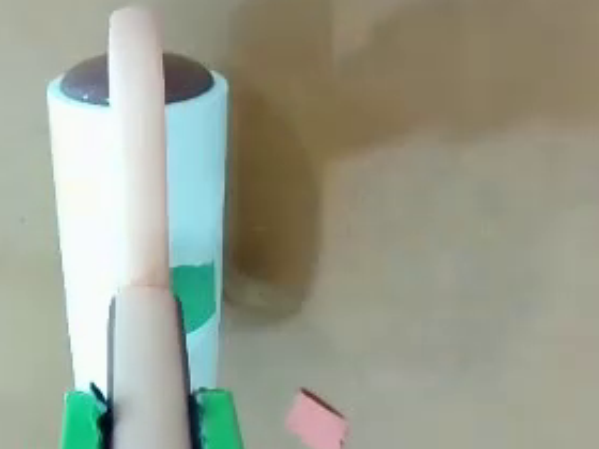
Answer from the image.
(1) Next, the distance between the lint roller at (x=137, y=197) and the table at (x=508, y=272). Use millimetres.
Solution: That's roughly 106 millimetres.
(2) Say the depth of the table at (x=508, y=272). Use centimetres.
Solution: The table at (x=508, y=272) sits about 21.0 centimetres away.
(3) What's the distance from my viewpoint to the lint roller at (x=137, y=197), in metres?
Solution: I'd say 0.160 metres.
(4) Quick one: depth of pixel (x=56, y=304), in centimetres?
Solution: The depth is 30.3 centimetres.
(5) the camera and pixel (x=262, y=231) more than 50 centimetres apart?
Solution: Nope
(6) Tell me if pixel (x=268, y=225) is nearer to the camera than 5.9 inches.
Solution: Nope
